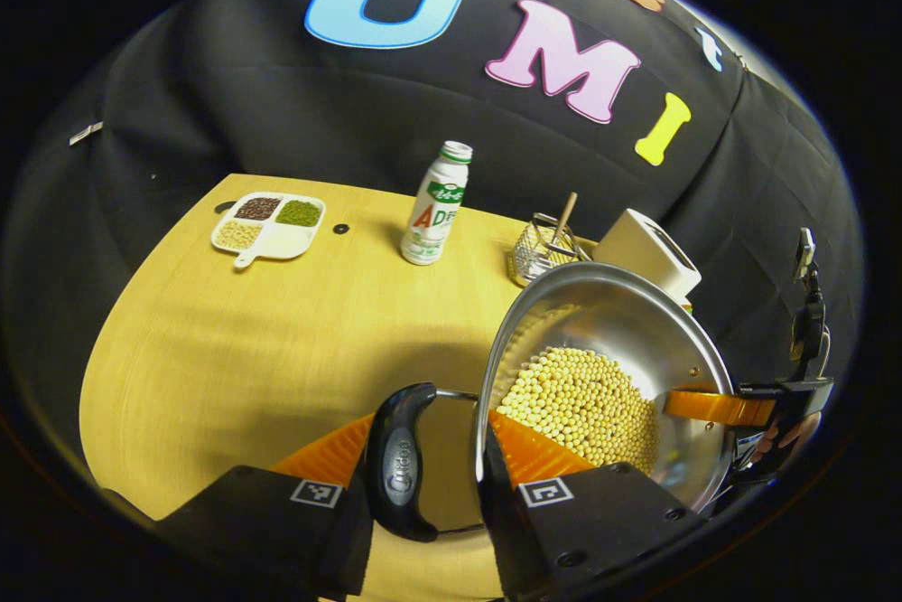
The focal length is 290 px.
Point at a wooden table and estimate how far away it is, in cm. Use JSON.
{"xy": [256, 349], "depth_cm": 26.3}
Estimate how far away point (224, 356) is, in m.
0.242
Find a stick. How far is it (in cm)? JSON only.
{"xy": [567, 212], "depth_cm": 45.1}
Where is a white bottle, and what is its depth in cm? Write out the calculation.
Position in the image: (434, 204)
Endpoints: (415, 195), (457, 211)
Size in pixels = sqrt((457 - 415)^2 + (211 - 195)^2) = 45 px
Physical size: about 5.9 cm
Depth = focal length * physical size / size in pixels = 290 * 5.9 / 45 = 38.0 cm
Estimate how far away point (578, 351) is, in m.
0.230
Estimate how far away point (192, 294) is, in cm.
27.5
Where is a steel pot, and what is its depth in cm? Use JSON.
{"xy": [618, 314], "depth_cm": 22.3}
